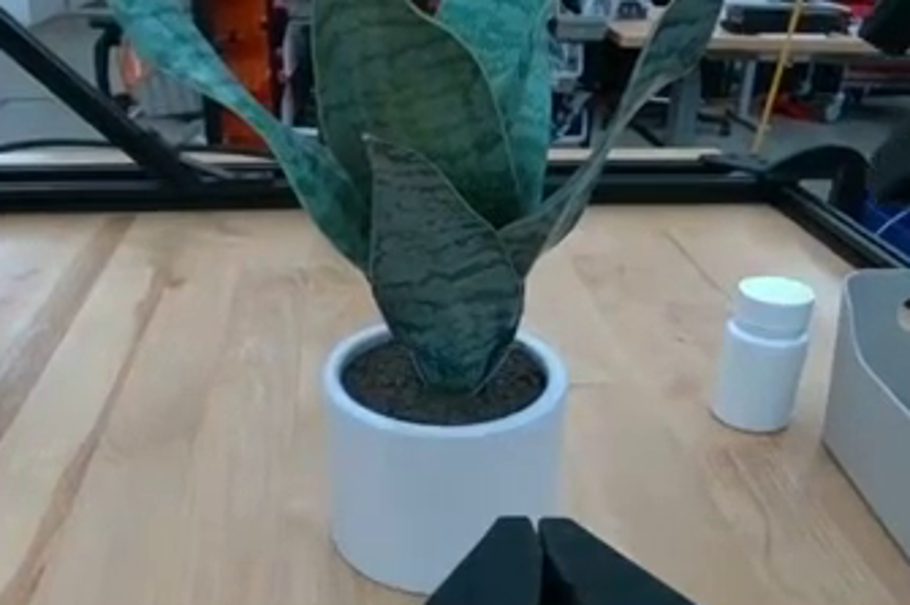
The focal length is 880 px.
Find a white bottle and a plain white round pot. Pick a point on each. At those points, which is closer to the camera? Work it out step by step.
White bottle: at (761, 359), depth ≈ 42.2 cm
Plain white round pot: at (425, 478), depth ≈ 31.0 cm
Depths: 31.0 < 42.2
Answer: plain white round pot
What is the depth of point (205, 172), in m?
0.73
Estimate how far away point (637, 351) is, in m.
0.51
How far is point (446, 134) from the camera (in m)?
0.24
